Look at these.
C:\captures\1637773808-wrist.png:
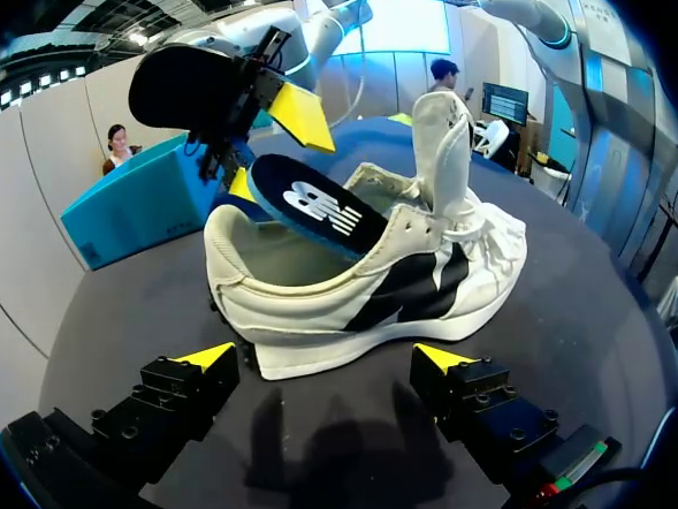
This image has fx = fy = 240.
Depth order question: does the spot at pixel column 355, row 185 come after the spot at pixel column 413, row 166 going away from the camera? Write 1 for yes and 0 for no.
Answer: 0
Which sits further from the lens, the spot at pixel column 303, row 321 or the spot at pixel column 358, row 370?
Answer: the spot at pixel column 358, row 370
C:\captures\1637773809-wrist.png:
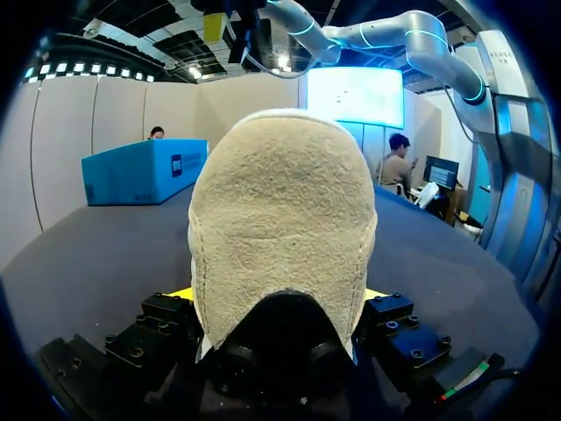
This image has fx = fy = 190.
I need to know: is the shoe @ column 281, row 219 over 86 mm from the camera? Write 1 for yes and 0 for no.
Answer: 0
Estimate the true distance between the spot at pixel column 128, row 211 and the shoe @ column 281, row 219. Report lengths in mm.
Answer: 398 mm
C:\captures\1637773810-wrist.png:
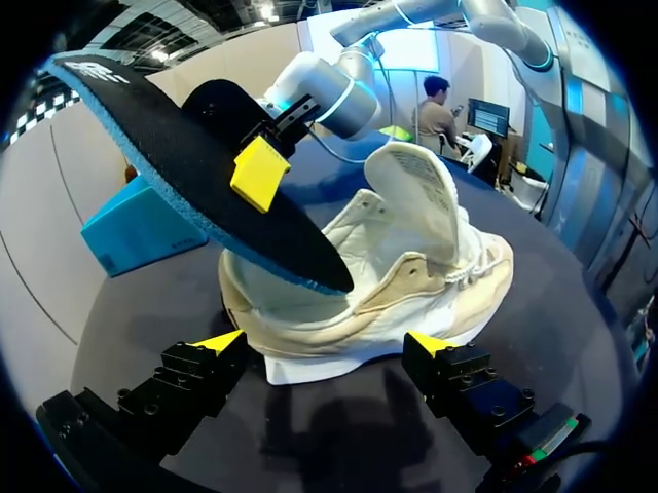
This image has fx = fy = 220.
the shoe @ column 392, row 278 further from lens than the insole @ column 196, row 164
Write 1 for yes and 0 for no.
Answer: 1
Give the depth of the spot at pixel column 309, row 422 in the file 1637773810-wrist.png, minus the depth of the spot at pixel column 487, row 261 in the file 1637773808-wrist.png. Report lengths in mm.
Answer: -31 mm
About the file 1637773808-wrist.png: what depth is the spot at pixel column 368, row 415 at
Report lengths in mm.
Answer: 142 mm
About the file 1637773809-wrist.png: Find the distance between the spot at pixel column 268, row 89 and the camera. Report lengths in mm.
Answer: 1965 mm
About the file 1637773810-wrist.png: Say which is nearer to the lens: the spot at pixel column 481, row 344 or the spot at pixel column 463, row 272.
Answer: the spot at pixel column 463, row 272
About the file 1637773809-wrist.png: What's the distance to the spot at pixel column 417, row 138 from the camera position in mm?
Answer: 1818 mm
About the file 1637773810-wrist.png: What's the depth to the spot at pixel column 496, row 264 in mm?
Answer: 155 mm
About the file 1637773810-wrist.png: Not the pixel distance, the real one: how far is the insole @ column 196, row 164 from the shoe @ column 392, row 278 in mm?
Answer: 105 mm
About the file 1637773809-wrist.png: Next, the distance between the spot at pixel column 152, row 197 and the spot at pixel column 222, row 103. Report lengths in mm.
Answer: 2435 mm
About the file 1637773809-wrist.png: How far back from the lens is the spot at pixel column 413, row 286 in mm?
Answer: 141 mm
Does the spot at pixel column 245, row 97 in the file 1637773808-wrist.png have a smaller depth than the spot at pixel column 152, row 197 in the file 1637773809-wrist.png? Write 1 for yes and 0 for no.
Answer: 1
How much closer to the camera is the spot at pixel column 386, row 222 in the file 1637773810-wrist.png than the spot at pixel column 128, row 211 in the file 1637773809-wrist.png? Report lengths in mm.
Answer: 124 mm
